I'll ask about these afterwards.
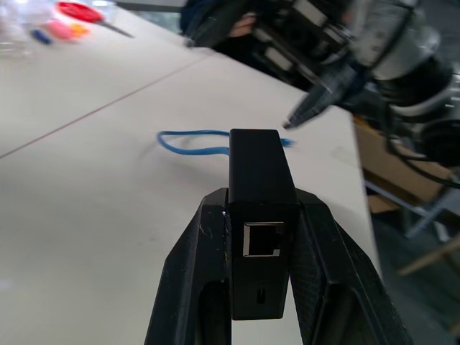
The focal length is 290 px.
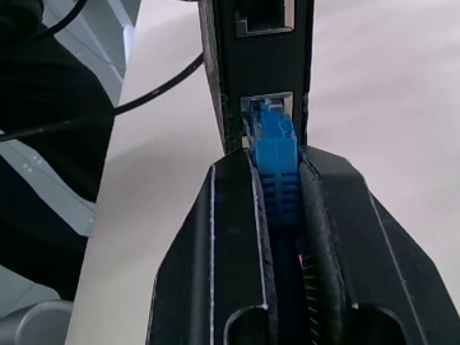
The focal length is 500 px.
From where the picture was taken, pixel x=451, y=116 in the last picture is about 26.9 cm away.
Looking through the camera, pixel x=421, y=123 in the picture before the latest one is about 27.5 cm away.
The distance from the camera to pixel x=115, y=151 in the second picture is 35.1 cm.
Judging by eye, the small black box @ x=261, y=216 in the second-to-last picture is 7.5 cm from the camera.
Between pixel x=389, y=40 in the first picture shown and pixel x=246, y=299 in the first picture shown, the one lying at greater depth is pixel x=389, y=40 in the first picture shown.
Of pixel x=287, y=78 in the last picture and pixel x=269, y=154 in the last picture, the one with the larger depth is pixel x=287, y=78 in the last picture.
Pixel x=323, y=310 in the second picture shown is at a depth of 6.6 cm.
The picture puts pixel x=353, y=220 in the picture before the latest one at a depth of 36.1 cm.
